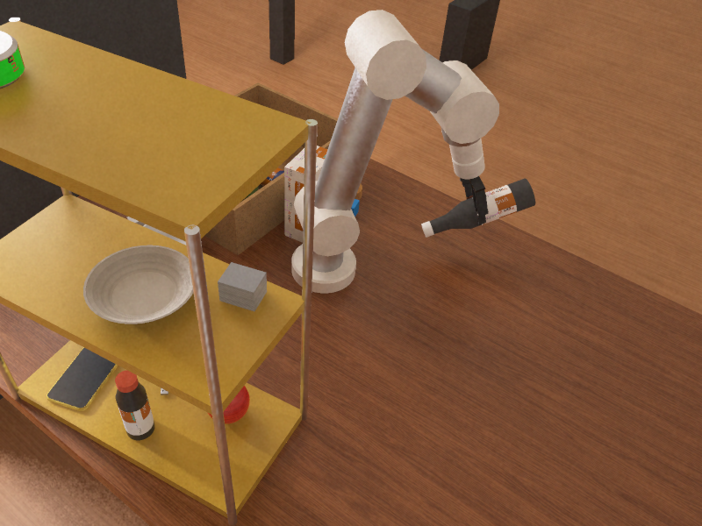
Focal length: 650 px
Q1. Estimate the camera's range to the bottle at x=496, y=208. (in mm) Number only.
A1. 1310

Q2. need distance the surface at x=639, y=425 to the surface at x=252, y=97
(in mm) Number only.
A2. 1128

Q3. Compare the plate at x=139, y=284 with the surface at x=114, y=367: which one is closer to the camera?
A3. plate at x=139, y=284

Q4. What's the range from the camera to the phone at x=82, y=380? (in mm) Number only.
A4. 1066

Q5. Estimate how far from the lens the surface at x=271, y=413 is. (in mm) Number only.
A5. 1055

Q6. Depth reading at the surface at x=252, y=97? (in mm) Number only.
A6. 1609

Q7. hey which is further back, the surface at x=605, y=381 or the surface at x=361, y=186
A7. surface at x=361, y=186

